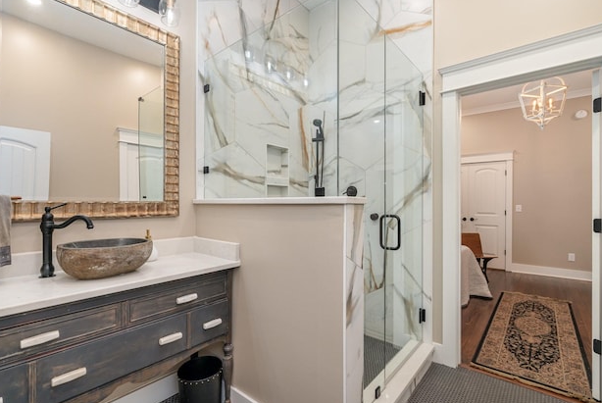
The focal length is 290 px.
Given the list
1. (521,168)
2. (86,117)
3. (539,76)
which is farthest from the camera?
(521,168)

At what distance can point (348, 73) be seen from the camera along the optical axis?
6.95ft

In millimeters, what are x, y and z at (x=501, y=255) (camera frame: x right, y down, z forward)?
(3742, 1008, 5480)

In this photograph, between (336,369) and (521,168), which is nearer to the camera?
(336,369)

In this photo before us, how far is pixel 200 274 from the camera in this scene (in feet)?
5.12

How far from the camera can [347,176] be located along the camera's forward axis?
83.6 inches

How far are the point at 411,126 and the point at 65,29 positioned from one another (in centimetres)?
235

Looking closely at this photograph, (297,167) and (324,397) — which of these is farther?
(297,167)

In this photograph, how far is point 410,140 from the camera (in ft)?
7.89

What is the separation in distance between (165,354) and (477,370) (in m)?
2.22

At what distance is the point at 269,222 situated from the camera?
1591 mm

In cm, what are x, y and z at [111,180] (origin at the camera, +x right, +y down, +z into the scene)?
(-111, -12, 172)

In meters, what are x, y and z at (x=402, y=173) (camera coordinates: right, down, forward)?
(0.82, -0.23, 2.37)

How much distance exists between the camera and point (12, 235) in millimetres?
1396

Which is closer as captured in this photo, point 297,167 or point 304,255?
point 304,255

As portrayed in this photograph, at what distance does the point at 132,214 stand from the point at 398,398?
1.94 m

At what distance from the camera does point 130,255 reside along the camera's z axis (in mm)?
1393

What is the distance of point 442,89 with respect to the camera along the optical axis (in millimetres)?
2344

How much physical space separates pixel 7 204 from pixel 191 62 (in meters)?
1.41

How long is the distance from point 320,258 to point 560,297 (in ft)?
14.0

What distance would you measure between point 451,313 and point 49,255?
8.64ft

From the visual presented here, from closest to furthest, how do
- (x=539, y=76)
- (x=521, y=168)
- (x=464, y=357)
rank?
(x=539, y=76), (x=464, y=357), (x=521, y=168)

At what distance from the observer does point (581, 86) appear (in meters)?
4.60
